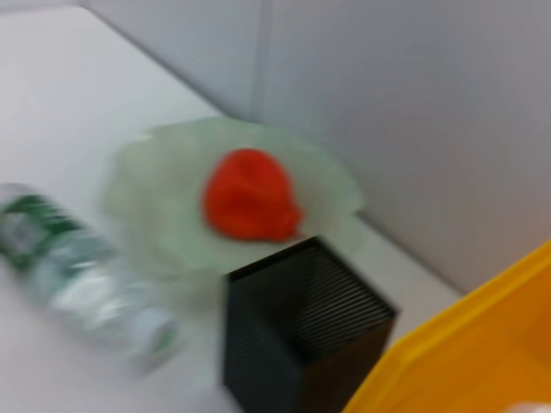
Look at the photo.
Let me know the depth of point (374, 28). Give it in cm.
Depth: 44.3 cm.
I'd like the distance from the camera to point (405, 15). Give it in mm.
415 mm, roughly.
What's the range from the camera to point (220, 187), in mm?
It's roughly 450 mm from the lens.
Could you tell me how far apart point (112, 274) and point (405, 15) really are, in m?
About 0.299 m apart.
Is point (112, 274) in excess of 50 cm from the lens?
Nope
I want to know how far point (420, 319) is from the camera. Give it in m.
Its depth is about 0.442 m.
